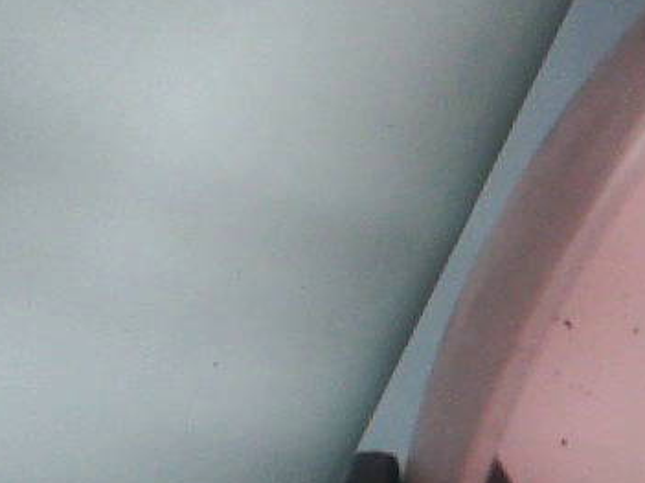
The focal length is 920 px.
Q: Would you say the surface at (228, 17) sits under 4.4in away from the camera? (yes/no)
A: no
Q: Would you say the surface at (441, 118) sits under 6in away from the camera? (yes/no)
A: no
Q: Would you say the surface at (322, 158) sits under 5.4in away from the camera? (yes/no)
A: no
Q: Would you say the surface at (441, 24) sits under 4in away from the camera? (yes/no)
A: no
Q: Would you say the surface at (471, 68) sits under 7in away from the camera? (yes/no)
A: no
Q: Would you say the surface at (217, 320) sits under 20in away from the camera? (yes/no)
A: yes
